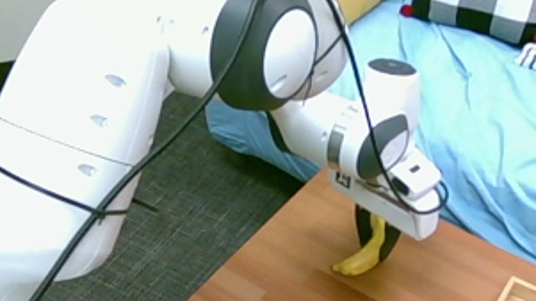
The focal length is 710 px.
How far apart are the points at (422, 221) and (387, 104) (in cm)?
19.7
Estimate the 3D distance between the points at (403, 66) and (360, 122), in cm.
11.2
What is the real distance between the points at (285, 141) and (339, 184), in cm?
20.8
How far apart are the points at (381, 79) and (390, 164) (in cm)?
11.5
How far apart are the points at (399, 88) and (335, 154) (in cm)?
12.5
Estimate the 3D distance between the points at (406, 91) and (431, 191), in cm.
16.5
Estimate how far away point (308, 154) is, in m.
0.964
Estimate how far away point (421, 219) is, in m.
1.040
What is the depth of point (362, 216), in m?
1.160
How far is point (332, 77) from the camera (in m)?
0.729
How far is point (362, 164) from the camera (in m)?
0.923
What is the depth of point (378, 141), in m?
0.913
